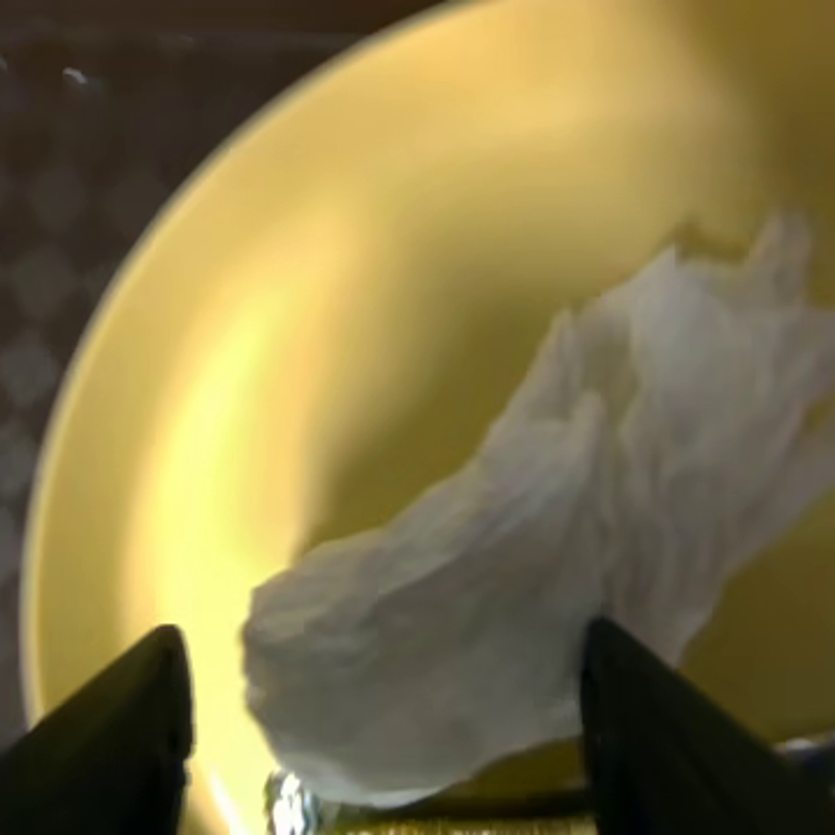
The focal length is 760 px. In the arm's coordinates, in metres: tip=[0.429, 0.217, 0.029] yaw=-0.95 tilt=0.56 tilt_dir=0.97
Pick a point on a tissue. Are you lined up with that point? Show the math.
Tissue: pixel (611, 534)
Where the gripper would land: (395, 658)
Offset right in the image ≈ 0.032 m
Offset up in the image ≈ 0.019 m
Image right, in the arm's axes = (cos(yaw), sin(yaw)) = (cos(-0.95), sin(-0.95)) = (0.582, -0.813)
Image up, in the arm's axes = (-sin(yaw), cos(yaw)) = (0.813, 0.582)
Move = offset right * image right + offset up * image up = 0.032 * (0.582, -0.813) + 0.019 * (0.813, 0.582) = (0.034, -0.015) m
Goal = tip + move = (0.429, 0.217) + (0.034, -0.015) = (0.463, 0.202) m
Distance to move = sqrt(0.034^2 + (-0.015)^2) = 0.037 m
Lined up (within 0.02 m)? 0.037 >= 0.02, so no
